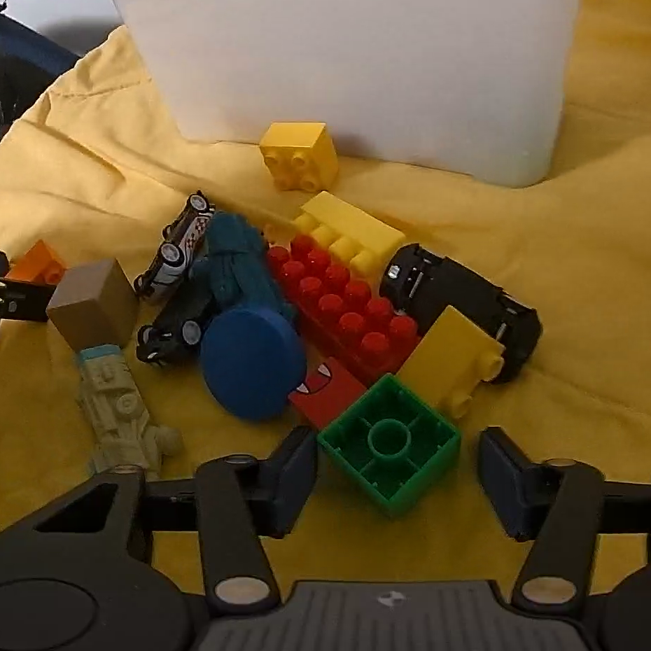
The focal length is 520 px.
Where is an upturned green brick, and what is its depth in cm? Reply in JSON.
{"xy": [389, 451], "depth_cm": 15.9}
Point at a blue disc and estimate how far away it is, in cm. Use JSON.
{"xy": [254, 360], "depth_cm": 16.8}
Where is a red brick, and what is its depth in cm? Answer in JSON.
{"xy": [346, 308], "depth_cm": 18.9}
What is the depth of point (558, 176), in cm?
26.5
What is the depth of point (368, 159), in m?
0.28
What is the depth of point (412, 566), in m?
0.15
